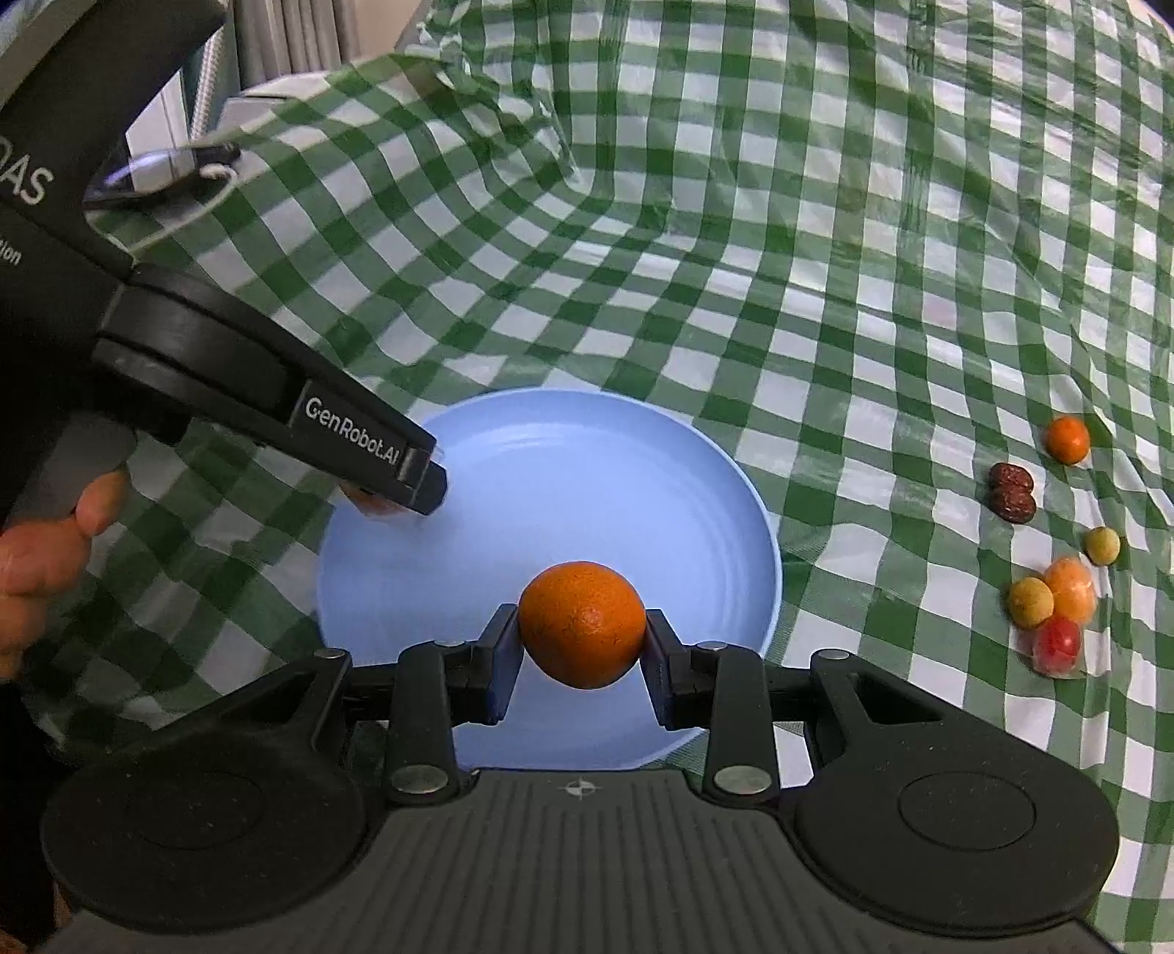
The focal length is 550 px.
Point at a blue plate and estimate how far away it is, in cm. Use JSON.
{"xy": [552, 475], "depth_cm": 27.2}
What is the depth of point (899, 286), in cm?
38.9
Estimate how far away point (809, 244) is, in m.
0.414
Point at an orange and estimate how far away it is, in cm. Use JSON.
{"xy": [580, 617], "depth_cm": 12.5}
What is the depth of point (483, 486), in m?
0.266
